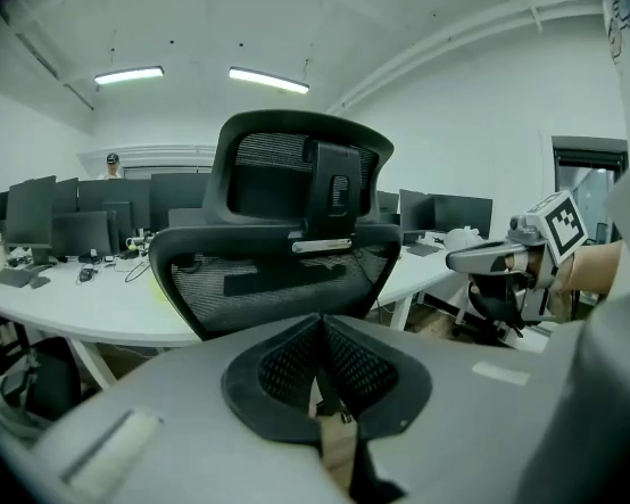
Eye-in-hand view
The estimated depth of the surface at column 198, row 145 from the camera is 91 in.
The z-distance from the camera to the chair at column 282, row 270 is 12 in.
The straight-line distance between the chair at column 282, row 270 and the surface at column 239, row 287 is 3 in.
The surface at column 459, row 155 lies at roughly 47 in from the camera.
